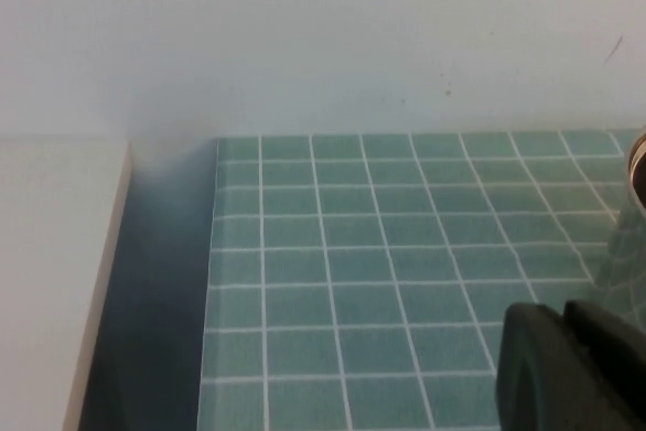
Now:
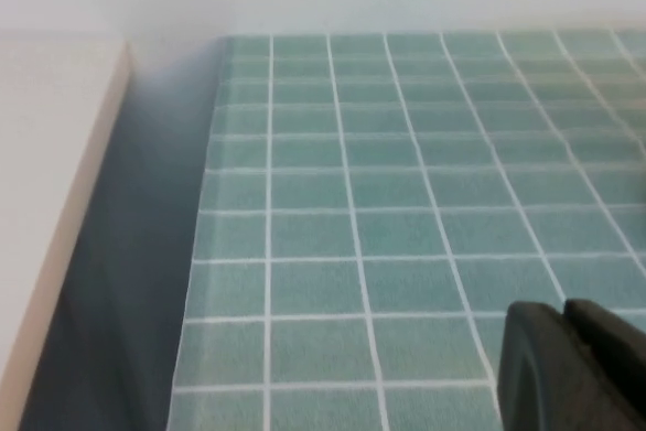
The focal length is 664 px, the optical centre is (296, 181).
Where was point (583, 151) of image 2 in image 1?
[530, 258]
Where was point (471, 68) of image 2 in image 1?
[436, 169]
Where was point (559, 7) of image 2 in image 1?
[513, 109]
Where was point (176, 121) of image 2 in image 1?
[172, 203]
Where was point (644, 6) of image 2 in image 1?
[588, 108]
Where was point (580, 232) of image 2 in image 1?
hidden
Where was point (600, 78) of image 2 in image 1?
[547, 181]
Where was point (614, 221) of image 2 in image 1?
hidden
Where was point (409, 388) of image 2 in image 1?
out of view
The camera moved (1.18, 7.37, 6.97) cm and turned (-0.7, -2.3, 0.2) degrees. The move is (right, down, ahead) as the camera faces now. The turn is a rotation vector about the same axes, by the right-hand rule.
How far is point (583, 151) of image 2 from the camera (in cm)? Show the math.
Same point in image 1: (530, 258)
Lens distortion: small
With the camera's turn undone = (530, 258) rotated by (0.7, 2.3, -0.2) degrees = (560, 250)
Shift in y = 250 - 151 = 99 px
Pixels from centre = 250 - 181 = 69 px
Depth = (focal length × move down - pixels from centre × move ahead) / shift = (664 × 7.37 - 69 × 6.97) / 99 = (4893.68 - 480.93) / 99 = 4412.75 / 99 = 44.6 cm
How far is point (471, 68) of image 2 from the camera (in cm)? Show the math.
Same point in image 1: (436, 169)
Lens distortion: small
With the camera's turn undone = (436, 169) rotated by (0.7, 2.3, -0.2) degrees = (464, 160)
Shift in y = 160 - 68 = 92 px
Pixels from centre = 160 - 181 = -21 px
Depth = (focal length × move down - pixels from centre × move ahead) / shift = (664 × 7.37 - (-21) × 6.97) / 92 = (4893.68 - (-146.37)) / 92 = 5040.05 / 92 = 54.8 cm
